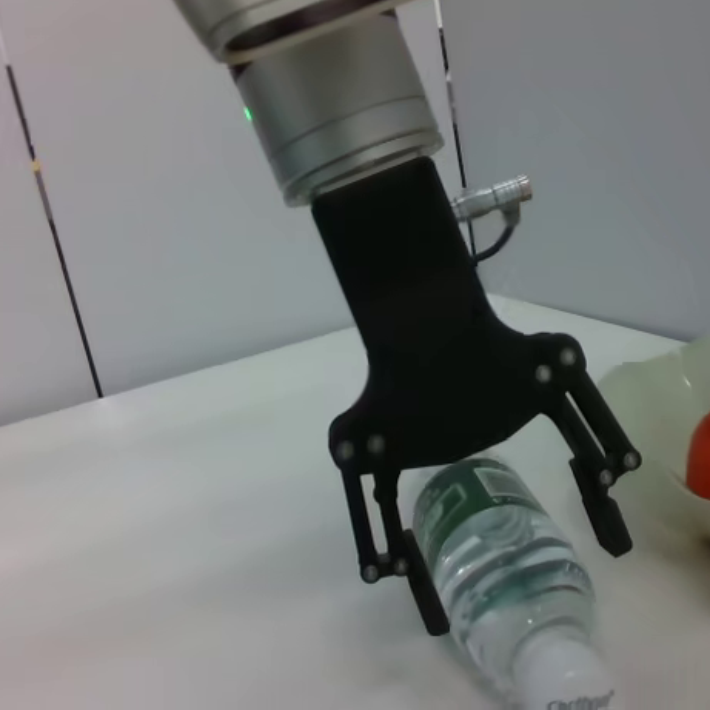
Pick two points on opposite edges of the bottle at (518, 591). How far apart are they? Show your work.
True span ≈ 5.5 cm
Edge pixels: (449, 617), (584, 567)
Apparent span = sqrt((584 - 449)^2 + (617 - 567)^2) = 144 px
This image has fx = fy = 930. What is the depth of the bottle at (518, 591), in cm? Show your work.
Depth = focal length * true span / apparent span = 930 * 5.5 / 144 = 35.5 cm
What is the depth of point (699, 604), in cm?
40.5
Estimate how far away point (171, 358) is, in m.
0.901
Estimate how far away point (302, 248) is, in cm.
93.1
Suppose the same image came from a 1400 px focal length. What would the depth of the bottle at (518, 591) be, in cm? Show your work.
Depth = focal length * true span / apparent span = 1400 * 5.5 / 144 = 53.5 cm
